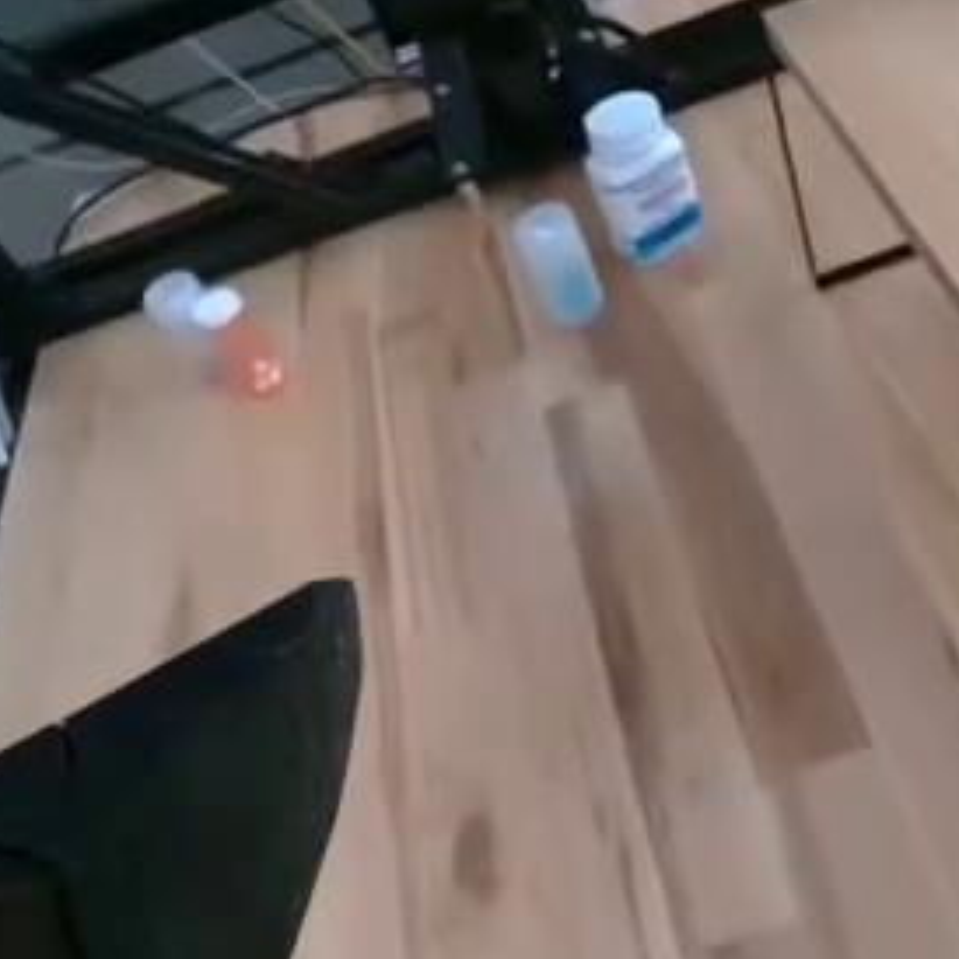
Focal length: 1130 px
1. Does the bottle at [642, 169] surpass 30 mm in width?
Yes
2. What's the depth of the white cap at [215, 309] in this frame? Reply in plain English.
Approximately 605 mm.
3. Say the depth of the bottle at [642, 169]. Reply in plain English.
About 581 mm from the camera.
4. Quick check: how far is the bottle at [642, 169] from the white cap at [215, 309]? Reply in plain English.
Approximately 239 mm.
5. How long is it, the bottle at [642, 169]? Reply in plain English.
Best guess, 87 mm.
